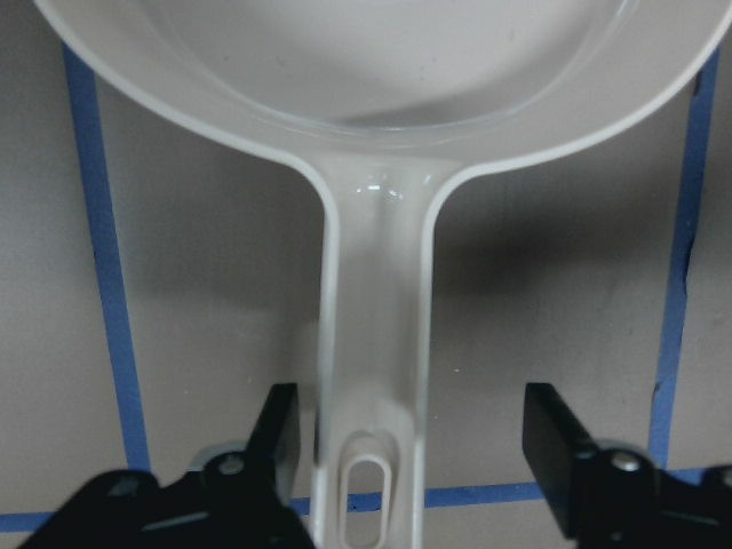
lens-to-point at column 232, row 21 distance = 19.1 cm
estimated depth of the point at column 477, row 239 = 22.0 cm
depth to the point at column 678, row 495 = 10.2 cm
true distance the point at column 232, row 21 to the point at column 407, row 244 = 10.6 cm
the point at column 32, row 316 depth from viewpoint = 21.2 cm
